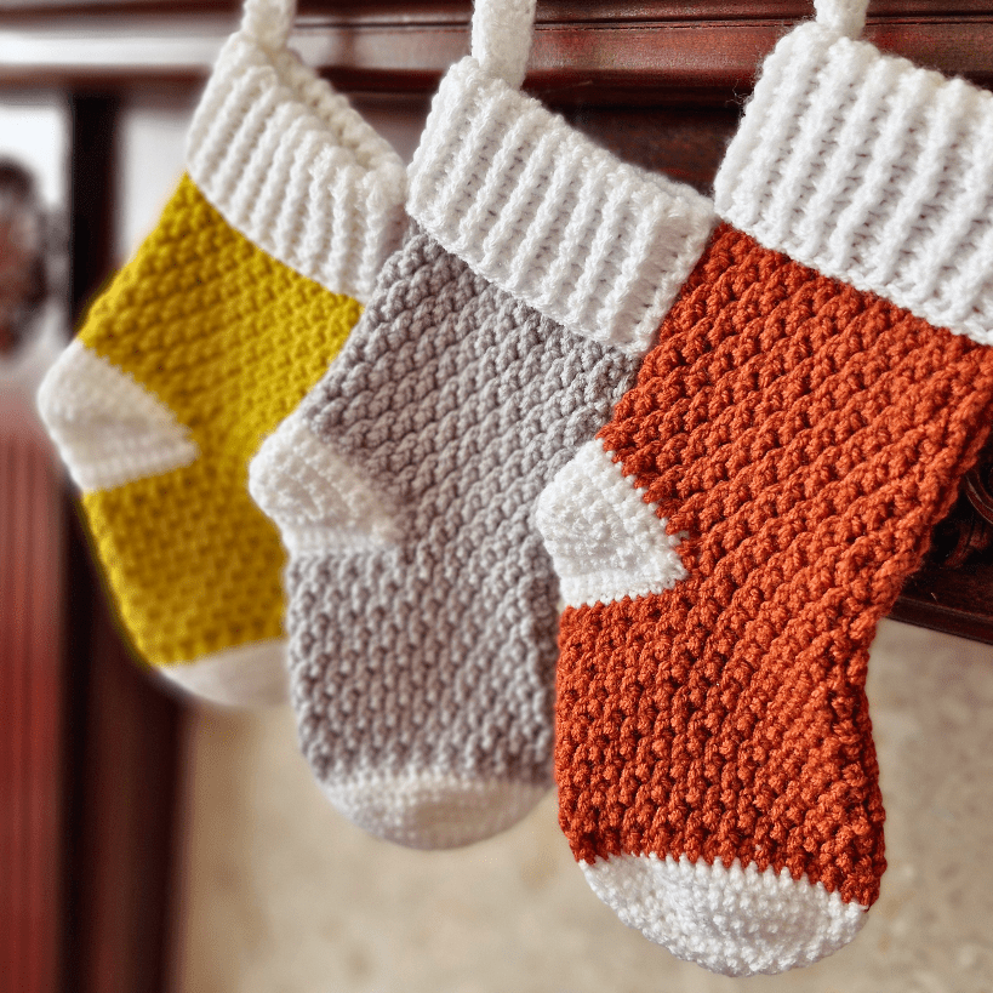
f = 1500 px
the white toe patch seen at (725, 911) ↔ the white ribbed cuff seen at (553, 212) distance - 31.1 centimetres.
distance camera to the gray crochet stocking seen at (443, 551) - 73.5 centimetres.
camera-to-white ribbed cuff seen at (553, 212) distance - 65.0 centimetres.
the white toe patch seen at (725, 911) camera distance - 64.3 centimetres.
